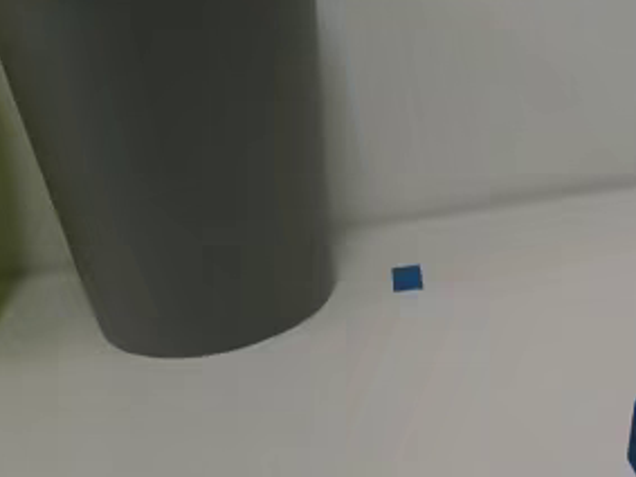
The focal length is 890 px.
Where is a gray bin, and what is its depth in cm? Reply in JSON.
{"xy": [180, 140], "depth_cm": 46.8}
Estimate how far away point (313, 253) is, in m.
0.541
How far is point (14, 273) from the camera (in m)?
0.697
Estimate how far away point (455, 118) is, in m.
0.658
